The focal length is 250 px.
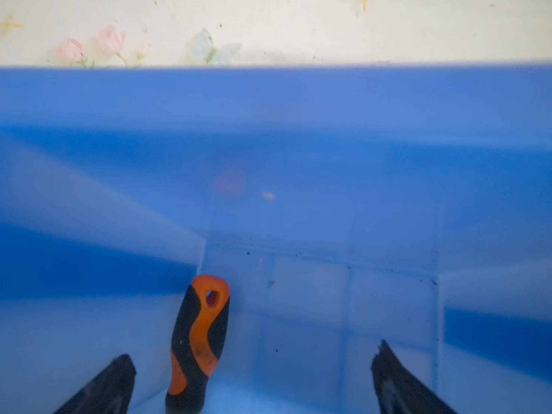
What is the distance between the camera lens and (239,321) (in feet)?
0.527

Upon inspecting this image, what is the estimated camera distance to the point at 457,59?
23.2 centimetres

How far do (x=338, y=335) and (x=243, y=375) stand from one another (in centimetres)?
6.5

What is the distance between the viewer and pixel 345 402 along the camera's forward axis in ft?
0.494

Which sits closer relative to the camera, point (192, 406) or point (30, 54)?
point (192, 406)

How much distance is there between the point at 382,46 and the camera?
0.232 m

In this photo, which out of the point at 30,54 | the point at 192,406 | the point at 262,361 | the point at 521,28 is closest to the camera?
the point at 192,406

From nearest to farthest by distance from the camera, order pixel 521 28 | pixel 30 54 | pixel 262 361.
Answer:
pixel 262 361
pixel 30 54
pixel 521 28

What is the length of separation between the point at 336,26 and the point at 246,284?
0.724ft

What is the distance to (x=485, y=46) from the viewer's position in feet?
0.777

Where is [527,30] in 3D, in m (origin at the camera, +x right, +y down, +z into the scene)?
(0.210, -0.139, 0.243)

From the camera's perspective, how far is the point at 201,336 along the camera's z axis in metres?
0.140

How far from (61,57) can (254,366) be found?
11.31 inches

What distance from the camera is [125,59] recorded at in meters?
0.215

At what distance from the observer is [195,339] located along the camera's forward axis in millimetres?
138

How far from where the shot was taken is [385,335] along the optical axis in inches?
6.34

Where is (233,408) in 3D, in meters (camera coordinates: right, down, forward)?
(-0.027, 0.118, 0.147)

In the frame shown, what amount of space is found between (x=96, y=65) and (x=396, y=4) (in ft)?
0.883

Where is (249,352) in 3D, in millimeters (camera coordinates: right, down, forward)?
(-18, 89, 156)

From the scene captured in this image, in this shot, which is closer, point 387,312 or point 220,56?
point 387,312

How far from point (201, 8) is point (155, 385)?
285 mm

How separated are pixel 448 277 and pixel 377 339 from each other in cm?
5.7

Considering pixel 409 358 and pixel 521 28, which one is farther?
pixel 521 28
